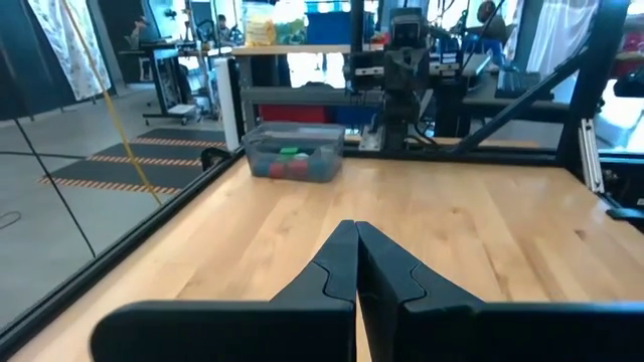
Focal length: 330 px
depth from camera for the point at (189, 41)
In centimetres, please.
435.7 cm
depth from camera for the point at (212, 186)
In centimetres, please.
65.7 cm
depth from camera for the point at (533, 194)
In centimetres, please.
58.5 cm
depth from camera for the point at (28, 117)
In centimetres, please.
458.1 cm
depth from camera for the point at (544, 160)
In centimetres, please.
69.2 cm
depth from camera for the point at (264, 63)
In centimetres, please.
252.1 cm
